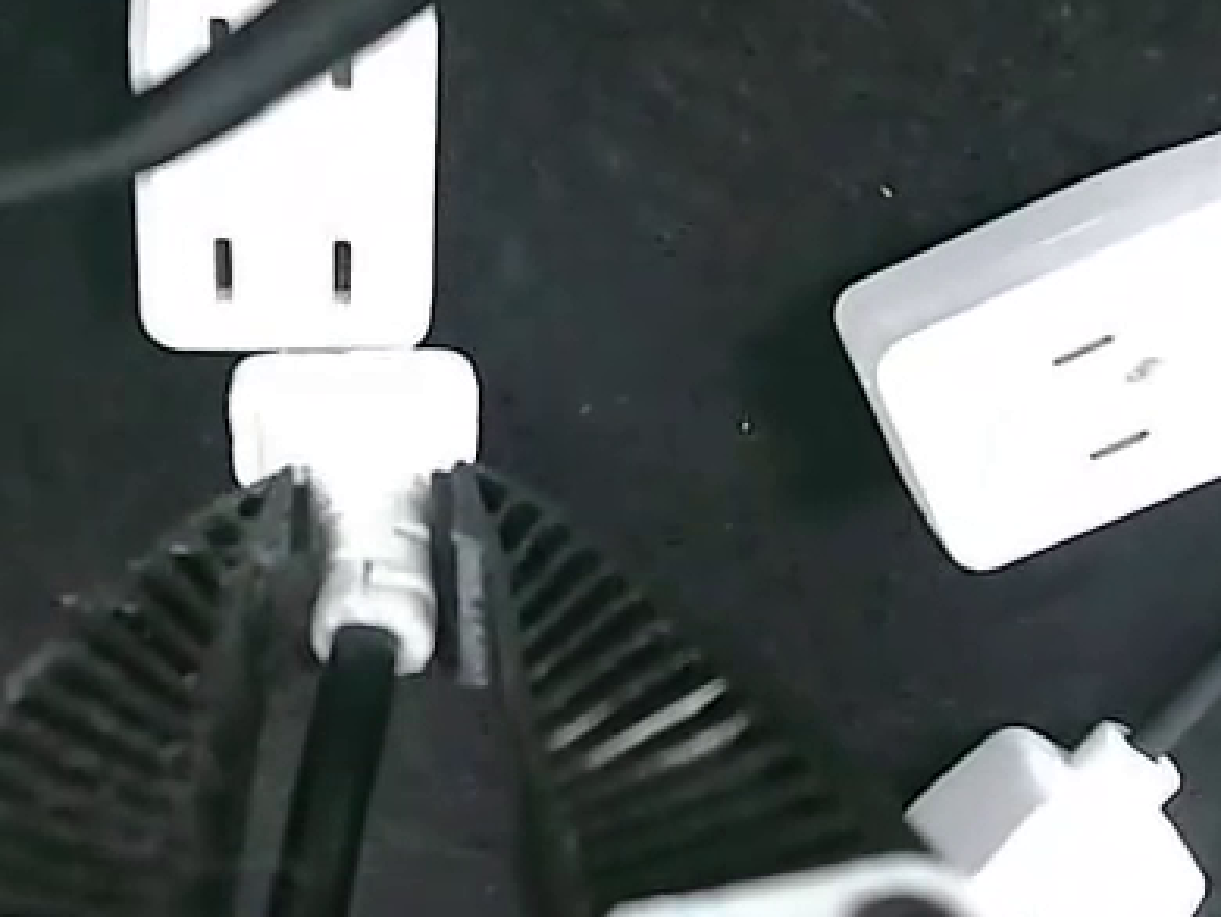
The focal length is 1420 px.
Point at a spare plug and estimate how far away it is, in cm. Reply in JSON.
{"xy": [1056, 852], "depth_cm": 18.1}
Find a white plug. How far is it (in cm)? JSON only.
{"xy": [355, 424], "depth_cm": 13.3}
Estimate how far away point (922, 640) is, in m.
0.185
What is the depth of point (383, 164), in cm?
13.5
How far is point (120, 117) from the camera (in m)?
0.154
